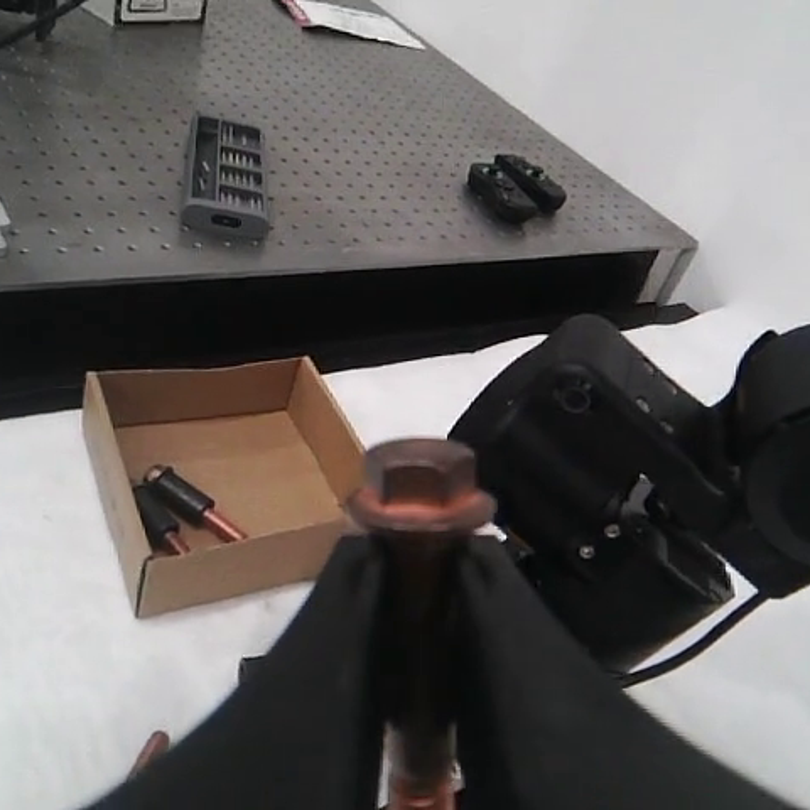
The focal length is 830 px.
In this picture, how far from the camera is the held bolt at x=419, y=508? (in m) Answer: 0.107m from the camera.
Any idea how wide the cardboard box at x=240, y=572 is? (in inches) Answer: Probably around 6.2in.
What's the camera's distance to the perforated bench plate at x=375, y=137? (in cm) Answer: It's about 96.5cm away.
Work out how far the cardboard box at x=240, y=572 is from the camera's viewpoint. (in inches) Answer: Close to 18.1in.
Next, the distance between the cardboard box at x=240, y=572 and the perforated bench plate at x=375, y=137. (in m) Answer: ~0.634m
